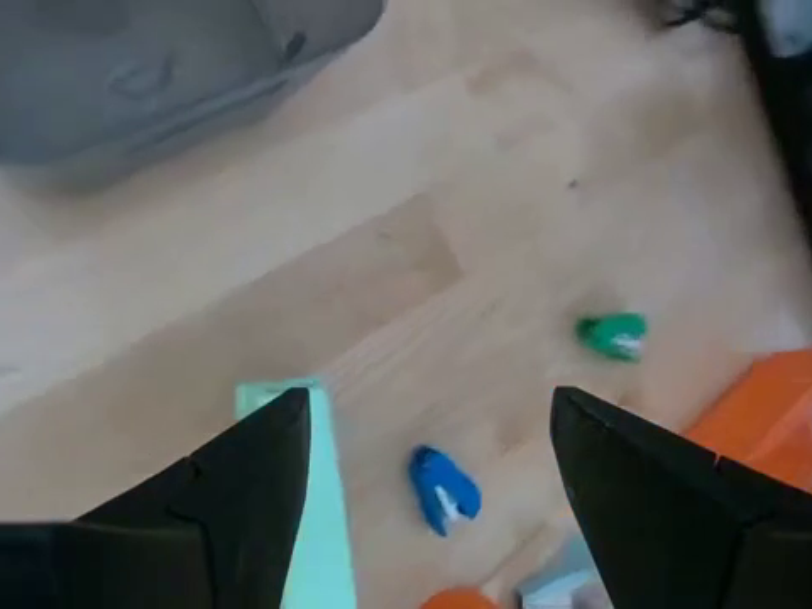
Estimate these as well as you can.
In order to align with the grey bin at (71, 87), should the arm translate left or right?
Left.

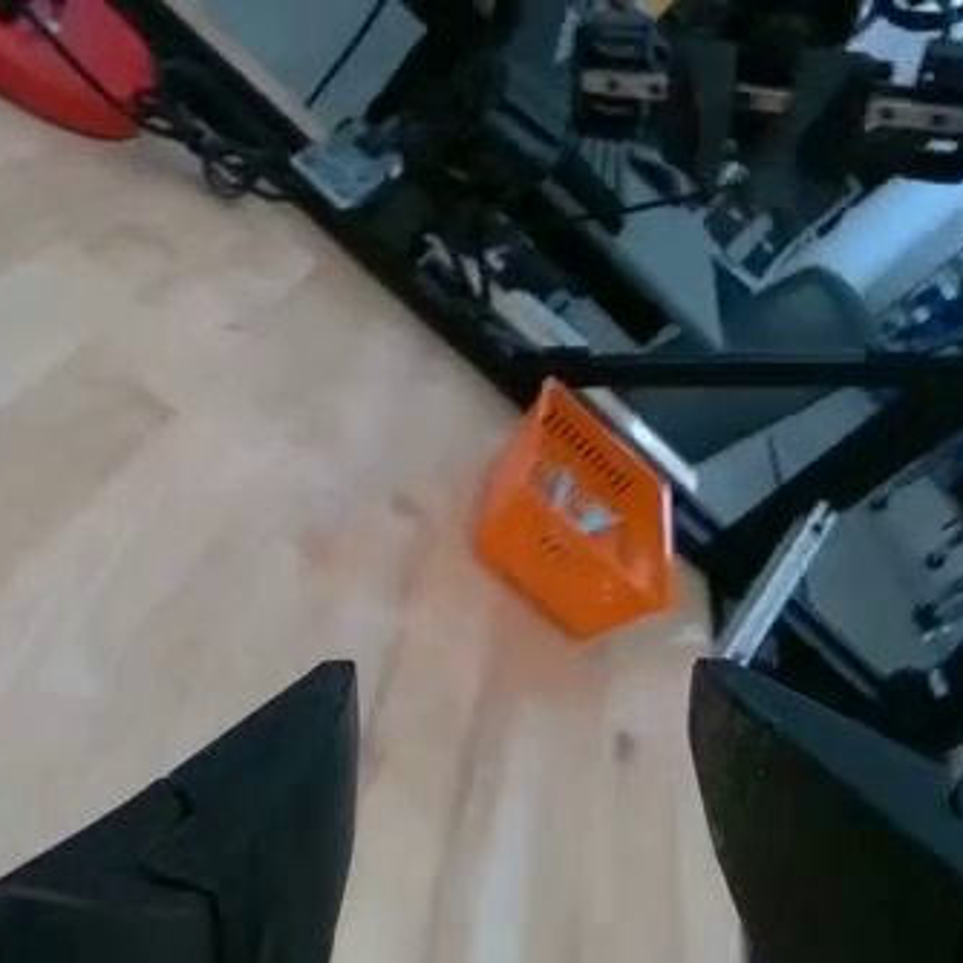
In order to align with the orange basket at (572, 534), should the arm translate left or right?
Right.

